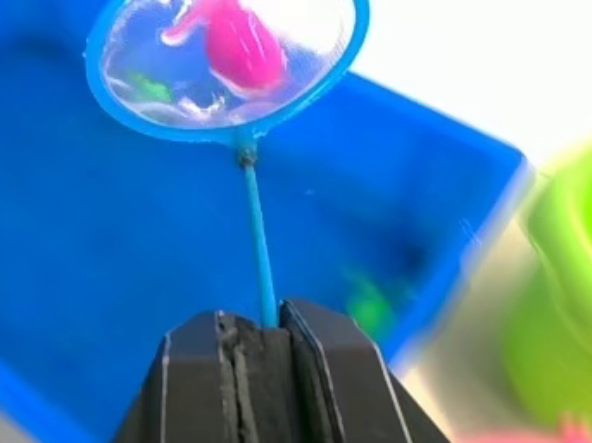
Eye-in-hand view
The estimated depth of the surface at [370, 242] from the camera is 30.5 centimetres.
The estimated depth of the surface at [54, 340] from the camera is 26.1 centimetres.
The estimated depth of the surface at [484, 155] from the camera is 27.5 centimetres.
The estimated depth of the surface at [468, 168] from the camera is 28.0 centimetres.
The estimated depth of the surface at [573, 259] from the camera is 22.0 centimetres.
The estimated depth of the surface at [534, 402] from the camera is 26.5 centimetres.
